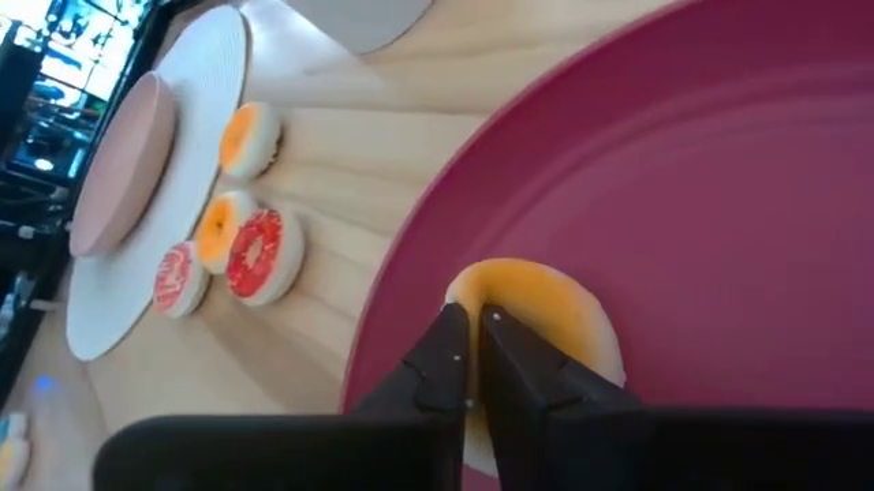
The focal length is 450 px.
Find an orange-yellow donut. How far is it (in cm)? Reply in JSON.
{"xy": [232, 206], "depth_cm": 24.6}
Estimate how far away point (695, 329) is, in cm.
9.8
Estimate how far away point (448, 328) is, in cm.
9.0
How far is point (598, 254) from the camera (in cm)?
11.7
